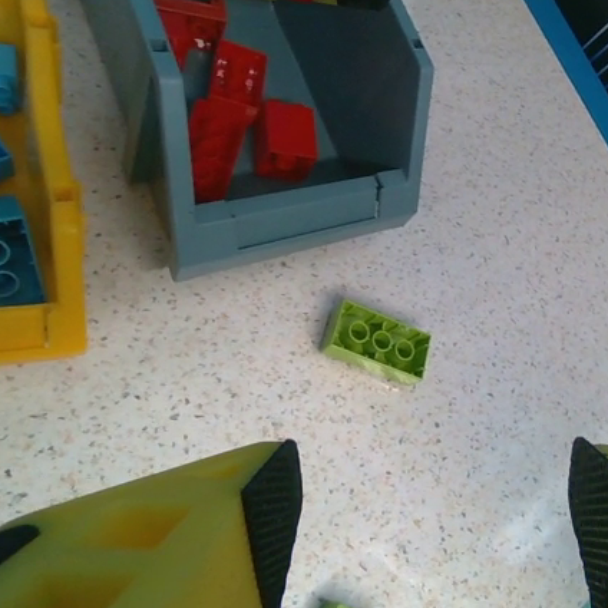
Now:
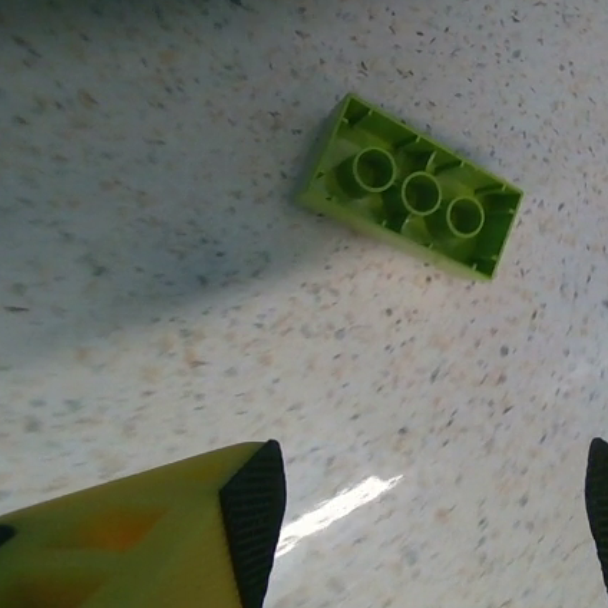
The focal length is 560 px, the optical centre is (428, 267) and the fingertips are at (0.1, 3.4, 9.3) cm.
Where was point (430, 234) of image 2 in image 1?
[388, 361]
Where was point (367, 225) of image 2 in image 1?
[358, 358]
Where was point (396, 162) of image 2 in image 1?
[368, 328]
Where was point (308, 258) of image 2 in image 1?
[328, 381]
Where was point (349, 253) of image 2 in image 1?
[348, 377]
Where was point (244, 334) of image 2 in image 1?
[302, 423]
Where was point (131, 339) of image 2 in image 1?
[249, 428]
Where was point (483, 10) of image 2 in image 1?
[398, 252]
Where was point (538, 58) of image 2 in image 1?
[429, 270]
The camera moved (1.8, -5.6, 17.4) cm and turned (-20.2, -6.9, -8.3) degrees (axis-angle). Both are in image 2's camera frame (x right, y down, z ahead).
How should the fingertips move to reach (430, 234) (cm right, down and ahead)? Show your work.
Match in image 1: (388, 361)
Lens distortion: small
Without the rotation = (388, 361) rotated by (20.2, 6.9, 8.3) degrees = (457, 160)
Parallax in y = 160 - 234 = -74 px
Pixels from centre = 160 - 267 = -107 px
Depth = (focal length * move down - pixels from centre * move ahead) / parallax = (560 * (-5.6) - (-107) * 17.4) / (-74) = (-3136 - (-1861.8)) / (-74) = -1274.2 / (-74) = 17.2 cm
Right of the camera = (x - centre x) * depth / focal length = (430 - 428) * 17.2 / 560 = 0.1 cm
Down from the camera = (y - centre y) * depth / focal length = (234 - 267) * 17.2 / 560 = -1.0 cm
Offset = (right, down, depth) - fingertips = (0.1, -1.0, 17.2) - (0.1, 3.4, 9.3) = (0.0, -4.4, 7.9) cm
Between the fingers? no
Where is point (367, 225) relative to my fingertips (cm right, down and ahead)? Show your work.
Match in image 1: (358, 358)
Lens distortion: small
Without the rotation = (358, 358) rotated by (20.2, 6.9, 8.3) degrees = (428, 153)
Parallax in y = 153 - 225 = -72 px
Pixels from centre = 153 - 267 = -114 px
Depth = (focal length * move down - pixels from centre * move ahead) / parallax = (560 * (-5.6) - (-114) * 17.4) / (-72) = (-3136 - (-1983.6)) / (-72) = -1152.4 / (-72) = 16.0 cm
Right of the camera = (x - centre x) * depth / focal length = (367 - 428) * 16.0 / 560 = -1.7 cm
Down from the camera = (y - centre y) * depth / focal length = (225 - 267) * 16.0 / 560 = -1.2 cm
Offset = (right, down, depth) - fingertips = (-1.7, -1.2, 16.0) - (0.1, 3.4, 9.3) = (-1.8, -4.6, 6.7) cm
Between the fingers? no
